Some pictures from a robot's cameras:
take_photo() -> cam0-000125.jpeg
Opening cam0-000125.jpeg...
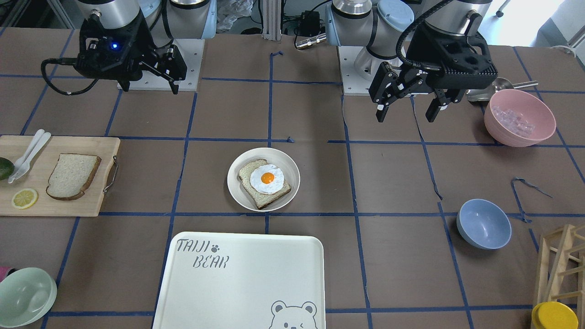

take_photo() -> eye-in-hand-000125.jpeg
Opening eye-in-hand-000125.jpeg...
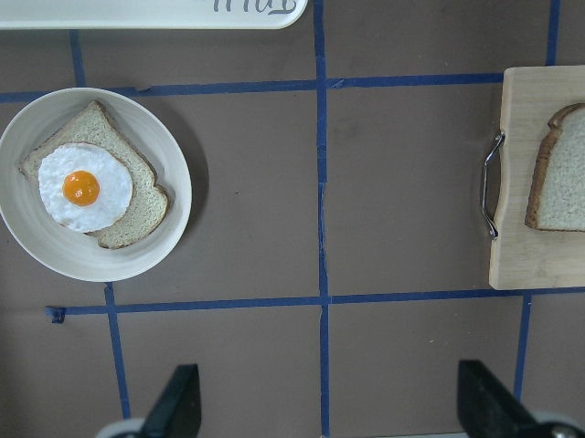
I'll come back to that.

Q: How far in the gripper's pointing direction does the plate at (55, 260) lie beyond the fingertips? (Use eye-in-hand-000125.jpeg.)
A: 28.7 cm
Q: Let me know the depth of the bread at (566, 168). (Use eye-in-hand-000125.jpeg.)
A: 43.4 cm
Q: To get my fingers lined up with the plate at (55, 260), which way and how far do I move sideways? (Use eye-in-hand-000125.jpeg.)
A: 26.6 cm left
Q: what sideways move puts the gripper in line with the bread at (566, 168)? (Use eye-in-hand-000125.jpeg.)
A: 26.6 cm right
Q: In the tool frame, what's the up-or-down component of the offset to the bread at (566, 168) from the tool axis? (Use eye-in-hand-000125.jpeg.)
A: 7.9 cm up
